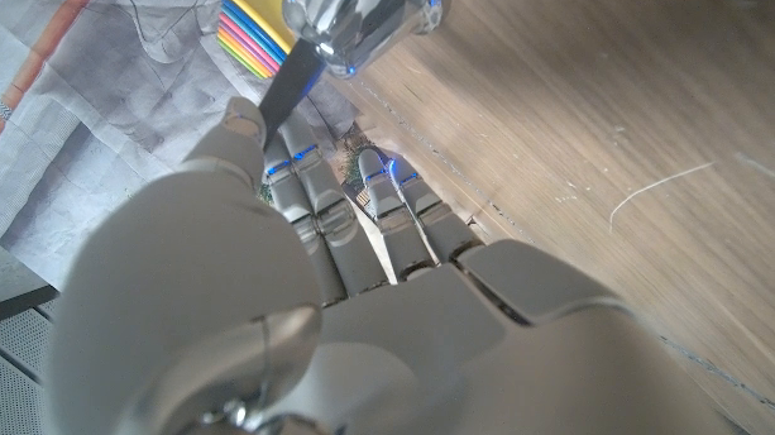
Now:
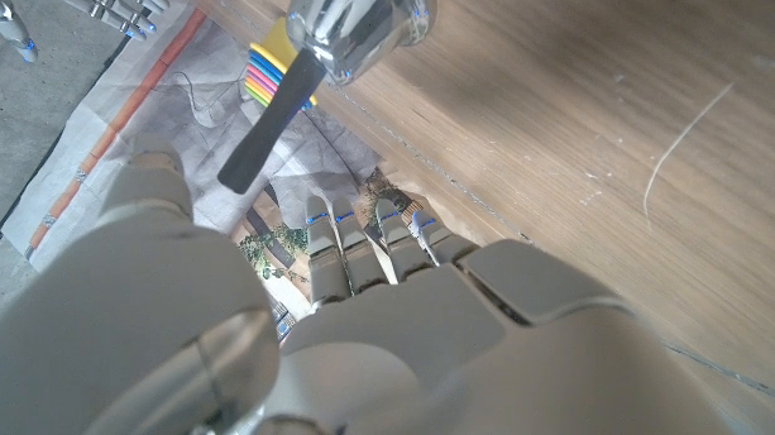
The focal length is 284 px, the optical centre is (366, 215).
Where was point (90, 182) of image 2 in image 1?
[18, 120]
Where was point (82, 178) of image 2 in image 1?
[7, 115]
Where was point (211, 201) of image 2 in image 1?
[173, 149]
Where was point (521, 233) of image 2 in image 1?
[493, 204]
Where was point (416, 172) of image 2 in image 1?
[395, 132]
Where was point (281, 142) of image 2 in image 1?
[251, 87]
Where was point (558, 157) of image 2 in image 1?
[545, 164]
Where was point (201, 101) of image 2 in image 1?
[150, 30]
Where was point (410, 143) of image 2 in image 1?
[395, 110]
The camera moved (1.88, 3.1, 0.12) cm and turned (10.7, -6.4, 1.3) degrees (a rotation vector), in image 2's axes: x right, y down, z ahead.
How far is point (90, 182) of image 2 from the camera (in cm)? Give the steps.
Match in image 1: (18, 120)
Lens distortion: small, but non-square pixels can throw off triangulation
Depth ≈ 78.1 cm
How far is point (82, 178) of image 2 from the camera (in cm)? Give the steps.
Match in image 1: (7, 115)
Lens distortion: small, but non-square pixels can throw off triangulation
Depth ≈ 78.6 cm
